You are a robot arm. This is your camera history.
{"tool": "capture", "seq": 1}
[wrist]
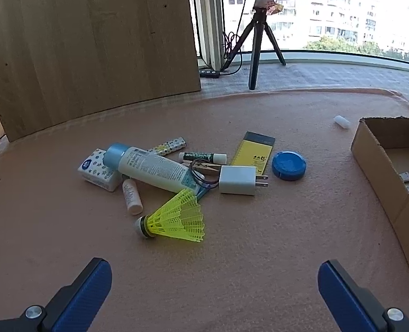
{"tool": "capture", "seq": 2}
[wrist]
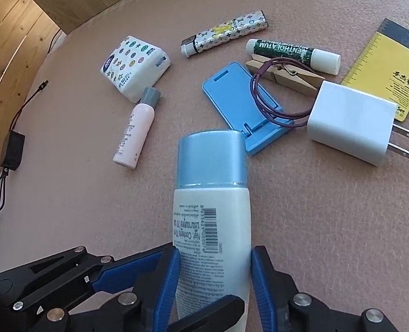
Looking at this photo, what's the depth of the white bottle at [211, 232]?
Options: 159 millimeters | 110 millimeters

110 millimeters

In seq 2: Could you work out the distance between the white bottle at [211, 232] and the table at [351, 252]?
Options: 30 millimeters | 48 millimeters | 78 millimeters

78 millimeters

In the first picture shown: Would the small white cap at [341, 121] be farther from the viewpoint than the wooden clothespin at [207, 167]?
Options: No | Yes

Yes

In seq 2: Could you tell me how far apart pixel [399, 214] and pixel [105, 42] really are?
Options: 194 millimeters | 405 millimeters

405 millimeters

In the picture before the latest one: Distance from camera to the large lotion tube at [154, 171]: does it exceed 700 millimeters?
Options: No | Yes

No

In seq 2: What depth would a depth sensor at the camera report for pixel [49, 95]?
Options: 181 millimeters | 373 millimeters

373 millimeters

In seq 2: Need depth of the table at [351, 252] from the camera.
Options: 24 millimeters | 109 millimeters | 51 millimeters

109 millimeters

